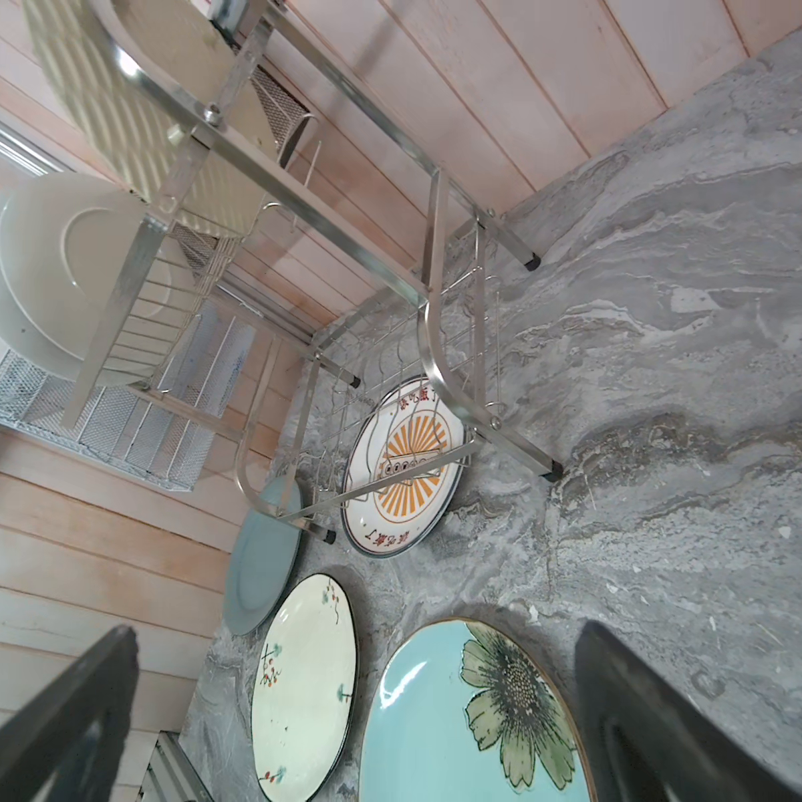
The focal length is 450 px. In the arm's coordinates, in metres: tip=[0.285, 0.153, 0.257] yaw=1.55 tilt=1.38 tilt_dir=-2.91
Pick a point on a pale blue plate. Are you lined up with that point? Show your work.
Pale blue plate: pixel (422, 761)
Going straight down, the gripper lands at: (794, 781)
Error right in the picture ≈ -0.229 m
Error up in the picture ≈ 0.030 m
Picture right, in the arm's axes = (cos(yaw), sin(yaw)) = (cos(1.55), sin(1.55)) = (0.021, 1.000)
Picture up, in the arm's axes = (-sin(yaw), cos(yaw)) = (-1.000, 0.021)
Move = error right × picture right + error up × picture up = -0.229 × (0.021, 1.000) + 0.030 × (-1.000, 0.021) = (-0.035, -0.228) m
New position = tip + move = (0.285, 0.153) + (-0.035, -0.228) = (0.250, -0.075) m
Length of the move = √((-0.035)² + (-0.228)²) = 0.231 m
Lined up (within 0.02 m)? 0.231 ≥ 0.02, so no
